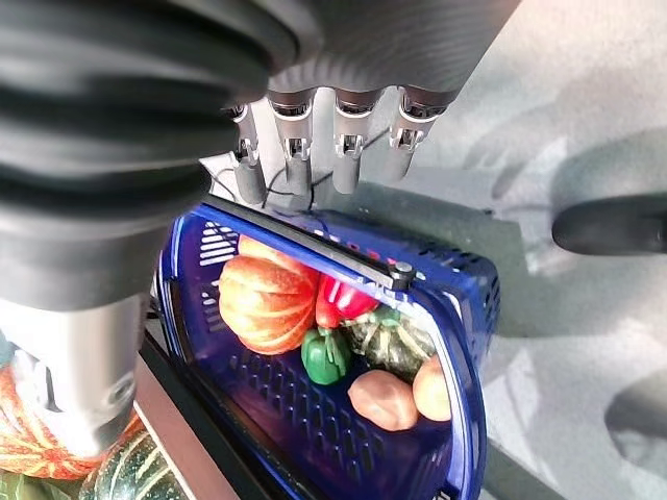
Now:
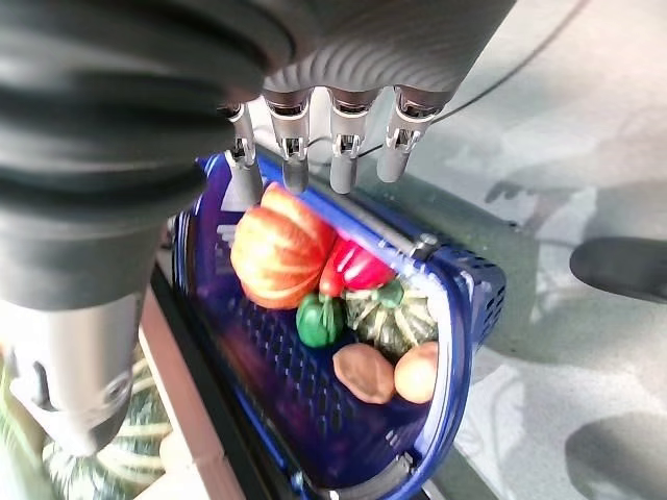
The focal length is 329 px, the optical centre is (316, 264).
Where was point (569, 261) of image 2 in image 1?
[552, 236]
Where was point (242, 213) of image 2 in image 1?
[221, 265]
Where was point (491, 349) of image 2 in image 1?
[504, 338]
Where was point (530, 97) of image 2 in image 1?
[471, 90]
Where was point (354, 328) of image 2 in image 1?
[363, 354]
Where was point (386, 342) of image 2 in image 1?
[396, 362]
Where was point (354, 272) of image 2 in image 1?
[346, 300]
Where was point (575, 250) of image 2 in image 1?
[554, 223]
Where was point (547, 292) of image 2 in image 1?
[540, 270]
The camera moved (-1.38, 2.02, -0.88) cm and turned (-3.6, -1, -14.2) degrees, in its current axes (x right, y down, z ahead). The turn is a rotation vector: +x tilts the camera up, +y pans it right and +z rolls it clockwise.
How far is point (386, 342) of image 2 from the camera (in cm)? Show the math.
Match in image 1: (396, 362)
Lens distortion: small
With the camera's turn undone = (396, 362) rotated by (3.6, 1, 14.2) degrees = (377, 357)
Disparity in y = 357 - 342 = 15 px
Pixels from centre = 357 - 264 = 93 px
Depth = (focal length * move down - pixels from centre * move ahead) / disparity = (329 * 2.02 - 93 * (-0.88)) / 15 = (664.58 - (-81.84)) / 15 = 746.42 / 15 = 49.8 cm
